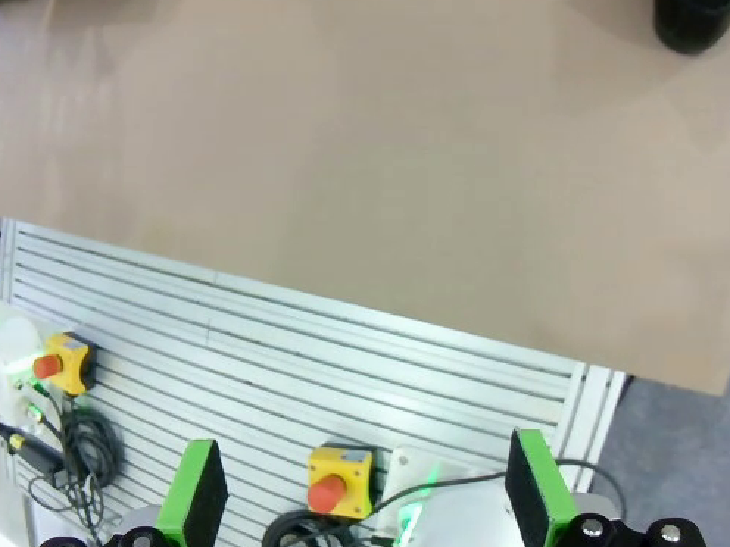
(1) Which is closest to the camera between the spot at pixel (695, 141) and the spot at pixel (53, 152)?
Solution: The spot at pixel (695, 141)
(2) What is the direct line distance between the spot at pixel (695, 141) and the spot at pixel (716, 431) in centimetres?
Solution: Roughly 111.4 centimeters
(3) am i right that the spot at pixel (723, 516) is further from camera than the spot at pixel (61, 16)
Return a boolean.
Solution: True
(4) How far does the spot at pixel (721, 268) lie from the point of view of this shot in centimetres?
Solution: Roughly 39.3 centimeters
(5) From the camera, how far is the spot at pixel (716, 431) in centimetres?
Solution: Roughly 114.5 centimeters
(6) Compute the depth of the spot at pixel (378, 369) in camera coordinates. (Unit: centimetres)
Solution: Roughly 64.3 centimeters
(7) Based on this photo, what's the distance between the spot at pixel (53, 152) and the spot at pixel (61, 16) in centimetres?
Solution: Roughly 20.0 centimeters
